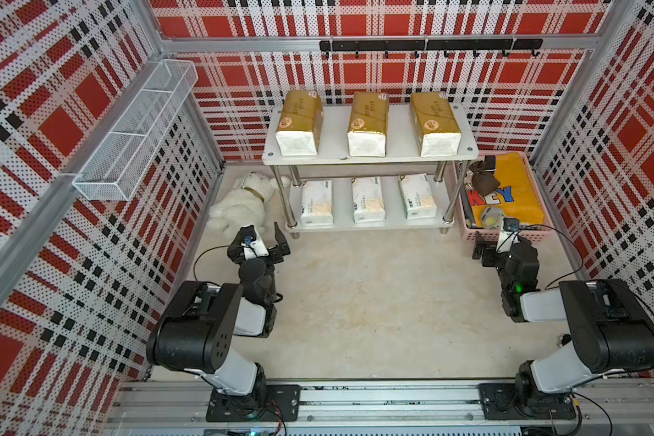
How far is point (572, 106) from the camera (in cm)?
105.1
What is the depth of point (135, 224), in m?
0.831
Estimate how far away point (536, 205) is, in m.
1.013
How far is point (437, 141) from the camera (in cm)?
72.6
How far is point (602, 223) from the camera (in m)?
0.944
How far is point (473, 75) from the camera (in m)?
1.026
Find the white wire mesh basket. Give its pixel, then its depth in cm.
(132, 141), 75.7 cm
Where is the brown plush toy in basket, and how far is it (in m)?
(484, 182), 1.044 m
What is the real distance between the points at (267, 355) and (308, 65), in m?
0.797
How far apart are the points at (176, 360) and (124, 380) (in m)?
0.504
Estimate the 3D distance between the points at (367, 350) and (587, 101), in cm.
95.7
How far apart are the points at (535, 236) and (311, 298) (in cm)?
66.2
